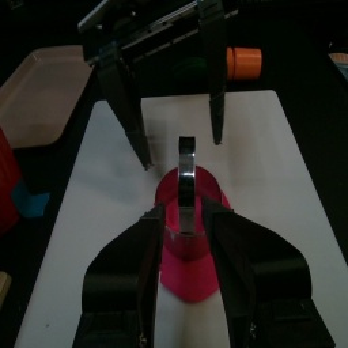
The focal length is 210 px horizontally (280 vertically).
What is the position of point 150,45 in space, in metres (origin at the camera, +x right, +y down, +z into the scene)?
(-0.020, -0.082, 0.179)

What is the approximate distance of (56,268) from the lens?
0.193 m

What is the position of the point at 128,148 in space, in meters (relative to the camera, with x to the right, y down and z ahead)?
(-0.057, -0.024, 0.266)

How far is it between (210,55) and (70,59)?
0.337m

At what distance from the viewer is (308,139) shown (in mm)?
254

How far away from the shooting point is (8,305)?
0.588ft

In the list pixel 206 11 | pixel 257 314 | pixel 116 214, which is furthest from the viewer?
pixel 116 214

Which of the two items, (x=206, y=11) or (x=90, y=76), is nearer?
(x=206, y=11)

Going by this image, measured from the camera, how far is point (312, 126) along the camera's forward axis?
264mm

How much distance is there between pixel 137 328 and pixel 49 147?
26.2 centimetres

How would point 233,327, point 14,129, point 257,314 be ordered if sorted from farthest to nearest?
1. point 14,129
2. point 233,327
3. point 257,314

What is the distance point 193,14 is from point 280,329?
0.166 metres

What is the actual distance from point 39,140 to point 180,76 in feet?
0.681

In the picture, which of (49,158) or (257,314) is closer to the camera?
(257,314)

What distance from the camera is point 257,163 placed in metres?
0.239

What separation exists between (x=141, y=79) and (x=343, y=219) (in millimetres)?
298

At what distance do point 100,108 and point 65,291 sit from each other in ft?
0.653

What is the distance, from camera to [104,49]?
172mm

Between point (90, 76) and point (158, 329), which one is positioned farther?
point (90, 76)

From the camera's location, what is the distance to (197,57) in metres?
0.314

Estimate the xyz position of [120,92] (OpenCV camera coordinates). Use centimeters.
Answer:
(-4.4, -5.1, 17.3)

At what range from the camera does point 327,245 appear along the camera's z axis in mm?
187

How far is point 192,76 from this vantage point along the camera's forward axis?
12.71 inches
